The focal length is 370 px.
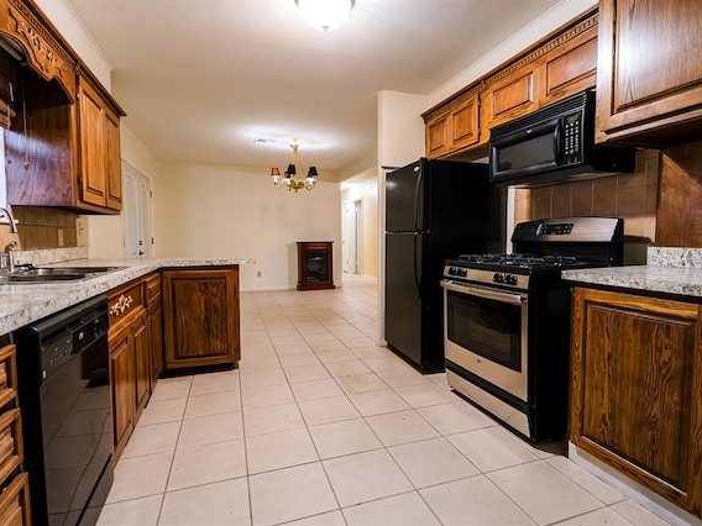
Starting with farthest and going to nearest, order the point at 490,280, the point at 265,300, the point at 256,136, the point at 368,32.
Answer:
the point at 265,300 > the point at 256,136 > the point at 368,32 > the point at 490,280

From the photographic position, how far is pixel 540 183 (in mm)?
2397

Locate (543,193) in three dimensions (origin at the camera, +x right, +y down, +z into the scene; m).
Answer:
(1.28, -0.47, 2.55)

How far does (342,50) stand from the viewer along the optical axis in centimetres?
266

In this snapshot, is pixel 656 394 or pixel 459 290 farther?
pixel 459 290

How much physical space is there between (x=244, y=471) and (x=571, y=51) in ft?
8.95

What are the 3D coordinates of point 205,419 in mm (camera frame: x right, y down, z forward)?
(-839, 899, 2094)

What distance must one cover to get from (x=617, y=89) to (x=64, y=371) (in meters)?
2.36

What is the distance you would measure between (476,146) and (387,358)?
6.03ft

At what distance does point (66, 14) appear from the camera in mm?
2069

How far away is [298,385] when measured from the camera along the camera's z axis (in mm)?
2582

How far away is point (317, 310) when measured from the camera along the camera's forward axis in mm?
5240

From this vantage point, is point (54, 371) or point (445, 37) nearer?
point (54, 371)

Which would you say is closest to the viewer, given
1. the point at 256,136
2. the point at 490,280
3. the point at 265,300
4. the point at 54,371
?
the point at 54,371

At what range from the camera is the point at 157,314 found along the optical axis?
8.12 feet

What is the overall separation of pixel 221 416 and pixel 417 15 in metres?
2.67

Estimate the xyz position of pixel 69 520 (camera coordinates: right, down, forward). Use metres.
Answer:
(-0.82, 0.75, 1.04)

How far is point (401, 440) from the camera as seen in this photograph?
6.27 ft

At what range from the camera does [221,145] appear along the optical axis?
5367mm

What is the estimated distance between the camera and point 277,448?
181 cm

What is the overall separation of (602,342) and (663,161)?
991mm

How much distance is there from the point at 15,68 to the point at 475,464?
301 cm

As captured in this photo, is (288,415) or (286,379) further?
(286,379)
